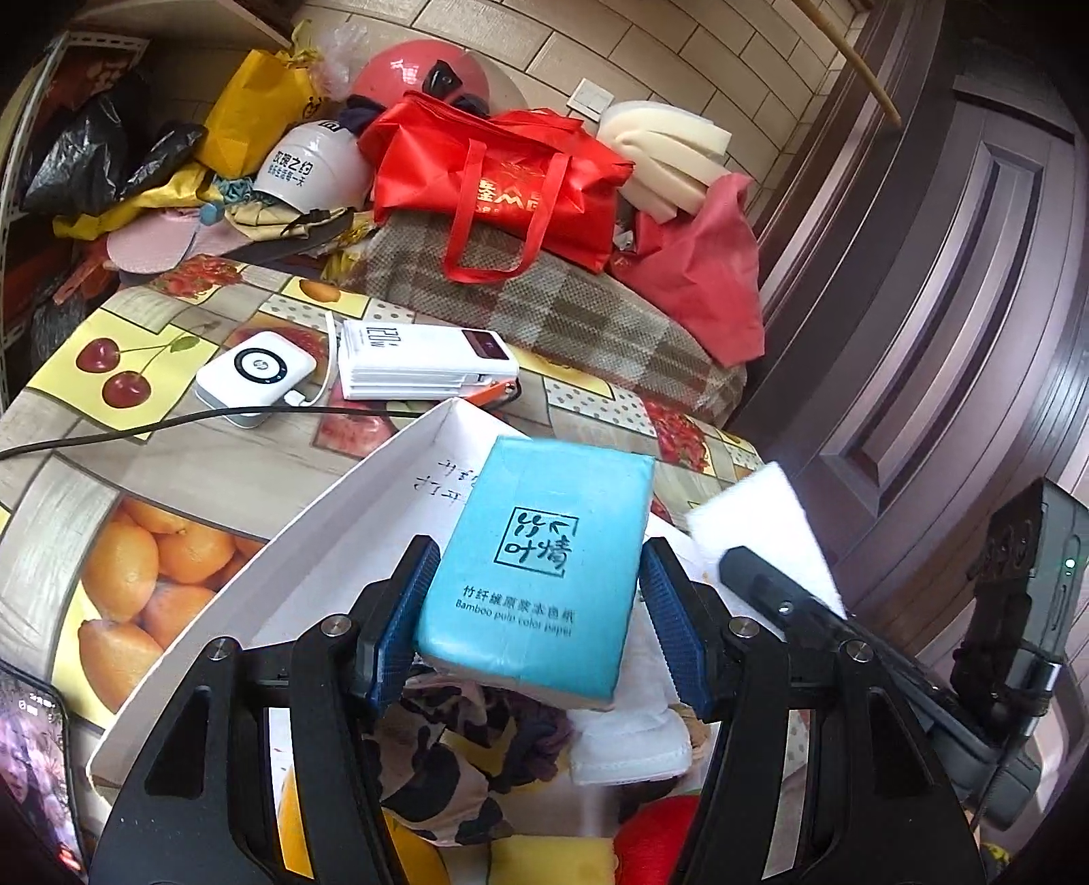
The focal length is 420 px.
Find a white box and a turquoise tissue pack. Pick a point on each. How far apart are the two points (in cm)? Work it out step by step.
White box: at (380, 477), depth ≈ 22.3 cm
Turquoise tissue pack: at (537, 571), depth ≈ 9.5 cm
Offset across the image ≈ 8.9 cm
Depth offset = 22.3 − 9.5 = 12.8 cm
Total distance = √(offset across the image² + depth offset²) = √(8.9² + 12.8²) = 15.6 cm
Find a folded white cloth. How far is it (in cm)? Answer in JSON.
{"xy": [629, 741], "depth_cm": 11.5}
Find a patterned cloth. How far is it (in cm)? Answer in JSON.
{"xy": [450, 755], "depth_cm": 9.1}
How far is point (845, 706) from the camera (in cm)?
4.7
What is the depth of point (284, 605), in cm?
15.0
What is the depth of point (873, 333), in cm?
70.3
